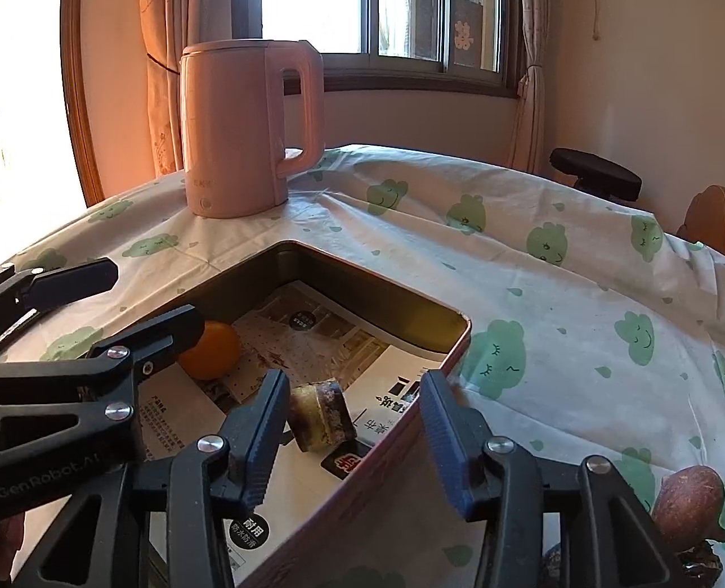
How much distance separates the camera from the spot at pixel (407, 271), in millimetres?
289
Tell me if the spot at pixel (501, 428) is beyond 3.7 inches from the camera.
Yes
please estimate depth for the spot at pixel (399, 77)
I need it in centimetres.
125.3
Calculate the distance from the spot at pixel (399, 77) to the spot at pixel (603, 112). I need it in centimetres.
151.0
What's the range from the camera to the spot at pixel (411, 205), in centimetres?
36.2
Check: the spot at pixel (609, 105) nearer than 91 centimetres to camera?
No
